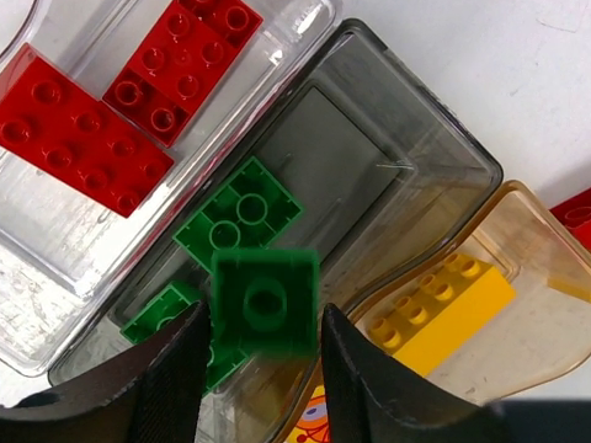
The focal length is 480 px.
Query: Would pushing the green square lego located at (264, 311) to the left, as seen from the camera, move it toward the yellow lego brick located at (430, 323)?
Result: no
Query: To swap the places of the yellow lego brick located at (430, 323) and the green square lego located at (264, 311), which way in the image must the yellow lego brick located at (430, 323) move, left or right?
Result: left
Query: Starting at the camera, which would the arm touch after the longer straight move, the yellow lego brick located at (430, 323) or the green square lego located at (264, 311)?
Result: the yellow lego brick
